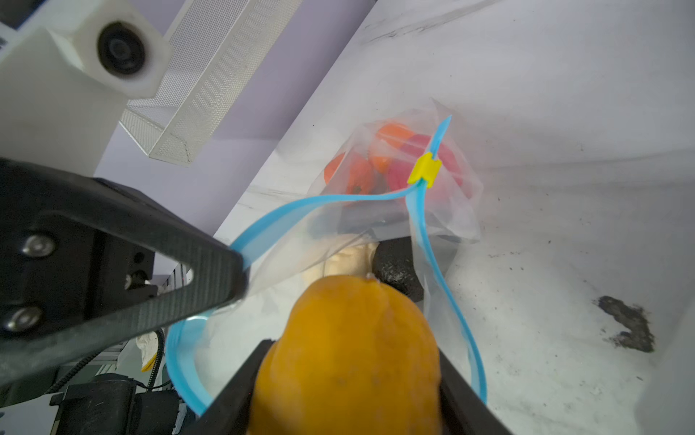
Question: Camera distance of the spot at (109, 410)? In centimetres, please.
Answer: 28.7

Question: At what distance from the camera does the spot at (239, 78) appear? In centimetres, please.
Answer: 35.1

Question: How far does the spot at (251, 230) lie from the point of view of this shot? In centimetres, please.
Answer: 9.2

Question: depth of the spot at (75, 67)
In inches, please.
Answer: 3.7

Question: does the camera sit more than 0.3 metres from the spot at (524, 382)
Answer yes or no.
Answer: no

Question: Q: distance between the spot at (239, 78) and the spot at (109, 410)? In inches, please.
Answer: 16.7

